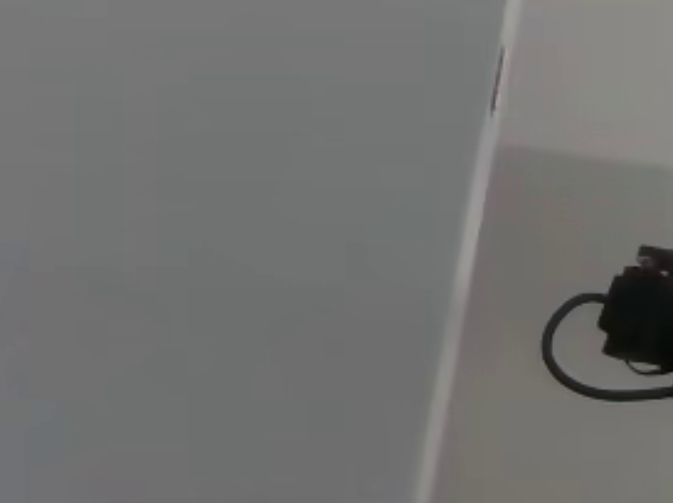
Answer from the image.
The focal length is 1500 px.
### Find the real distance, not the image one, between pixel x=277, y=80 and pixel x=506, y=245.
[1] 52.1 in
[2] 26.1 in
[1] 52.1 in

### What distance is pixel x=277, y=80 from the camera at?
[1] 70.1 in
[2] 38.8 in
[2] 38.8 in

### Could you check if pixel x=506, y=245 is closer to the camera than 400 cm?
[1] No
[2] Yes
[2] Yes

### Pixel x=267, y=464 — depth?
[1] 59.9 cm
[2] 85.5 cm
[2] 85.5 cm

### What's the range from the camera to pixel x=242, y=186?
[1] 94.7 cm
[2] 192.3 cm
[1] 94.7 cm

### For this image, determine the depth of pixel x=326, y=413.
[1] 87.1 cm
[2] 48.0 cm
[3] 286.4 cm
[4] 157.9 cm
[1] 87.1 cm

